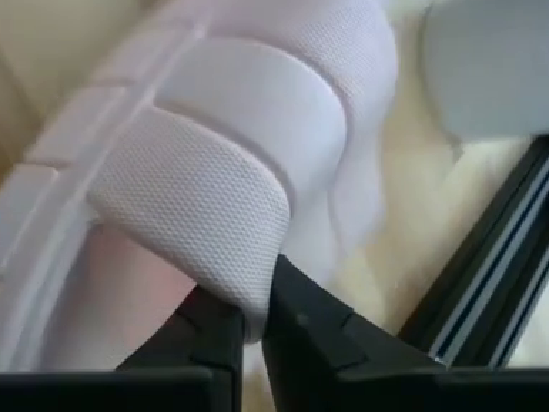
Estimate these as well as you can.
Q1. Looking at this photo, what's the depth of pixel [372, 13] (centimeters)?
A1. 11.2 centimeters.

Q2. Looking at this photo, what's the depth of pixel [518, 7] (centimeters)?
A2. 26.8 centimeters.

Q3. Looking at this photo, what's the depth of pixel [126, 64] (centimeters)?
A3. 9.6 centimeters.

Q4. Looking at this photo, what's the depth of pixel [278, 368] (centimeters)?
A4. 8.9 centimeters.

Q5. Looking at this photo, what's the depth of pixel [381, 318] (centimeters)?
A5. 26.7 centimeters.

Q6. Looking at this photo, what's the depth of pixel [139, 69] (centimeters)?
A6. 9.5 centimeters.

